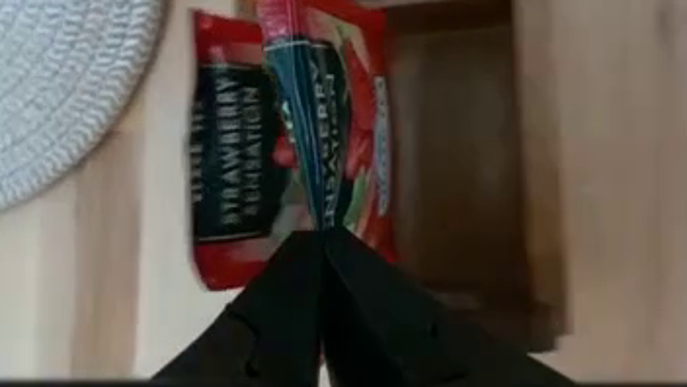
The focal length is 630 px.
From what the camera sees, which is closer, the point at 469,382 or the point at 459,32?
the point at 469,382

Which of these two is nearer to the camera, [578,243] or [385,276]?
[385,276]

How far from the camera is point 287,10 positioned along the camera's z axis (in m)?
0.118

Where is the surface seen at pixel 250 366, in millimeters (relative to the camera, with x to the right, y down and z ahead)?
(-9, 17, 63)

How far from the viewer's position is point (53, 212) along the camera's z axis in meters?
0.230

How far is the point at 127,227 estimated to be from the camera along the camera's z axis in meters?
0.224

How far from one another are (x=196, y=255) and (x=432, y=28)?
95 millimetres

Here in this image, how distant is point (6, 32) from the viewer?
0.224 meters

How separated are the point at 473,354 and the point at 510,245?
0.136 m

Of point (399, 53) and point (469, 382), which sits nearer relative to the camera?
point (469, 382)

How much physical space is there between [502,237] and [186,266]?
10.6 centimetres

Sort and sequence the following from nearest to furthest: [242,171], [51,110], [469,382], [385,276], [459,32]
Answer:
[469,382]
[385,276]
[242,171]
[459,32]
[51,110]

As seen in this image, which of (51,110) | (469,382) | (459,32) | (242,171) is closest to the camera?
(469,382)

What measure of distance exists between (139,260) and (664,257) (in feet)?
0.548

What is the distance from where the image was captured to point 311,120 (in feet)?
0.387

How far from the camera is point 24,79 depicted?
0.223 metres

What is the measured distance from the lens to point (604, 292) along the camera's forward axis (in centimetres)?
19.5

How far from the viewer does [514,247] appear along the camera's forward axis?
0.197m

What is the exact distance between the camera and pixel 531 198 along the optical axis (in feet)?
0.501

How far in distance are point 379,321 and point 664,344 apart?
149 mm

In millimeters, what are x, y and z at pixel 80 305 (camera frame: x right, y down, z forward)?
(-98, 42, 229)

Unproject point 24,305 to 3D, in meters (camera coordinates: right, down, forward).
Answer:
(-0.123, 0.044, 0.233)

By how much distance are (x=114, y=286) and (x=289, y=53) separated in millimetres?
144
